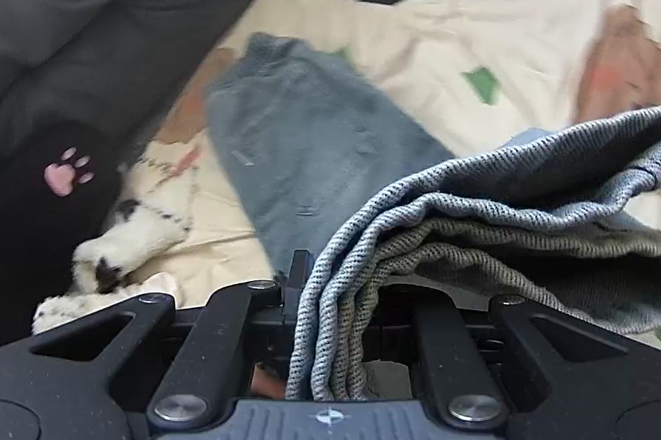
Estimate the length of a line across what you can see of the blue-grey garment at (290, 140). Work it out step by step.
Physical size ≈ 23.2 cm
Edges: (231, 183), (369, 84)
Size in the image = √((369 - 231)² + (183 - 84)²) = 170 px
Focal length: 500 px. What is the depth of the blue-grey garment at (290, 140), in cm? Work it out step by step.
Depth = focal length · physical size / size in the image = 500 · 23.2 / 170 = 68.2 cm
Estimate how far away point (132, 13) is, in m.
0.718
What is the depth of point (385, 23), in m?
0.694
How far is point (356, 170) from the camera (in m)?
0.633
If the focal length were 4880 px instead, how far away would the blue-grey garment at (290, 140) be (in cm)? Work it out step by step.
Depth = focal length · physical size / size in the image = 4880 · 23.2 / 170 = 666.0 cm
